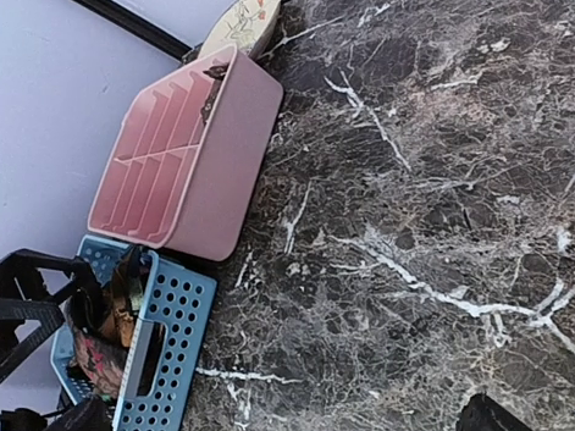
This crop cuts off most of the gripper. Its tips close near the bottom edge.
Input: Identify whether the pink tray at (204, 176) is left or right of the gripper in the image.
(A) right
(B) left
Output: (B)
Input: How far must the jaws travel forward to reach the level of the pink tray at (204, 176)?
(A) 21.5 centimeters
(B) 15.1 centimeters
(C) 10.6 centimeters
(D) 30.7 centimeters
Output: (D)
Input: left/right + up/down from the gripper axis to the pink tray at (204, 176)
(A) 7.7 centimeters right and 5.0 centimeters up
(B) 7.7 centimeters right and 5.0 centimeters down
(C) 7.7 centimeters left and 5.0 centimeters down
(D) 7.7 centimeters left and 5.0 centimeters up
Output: (C)
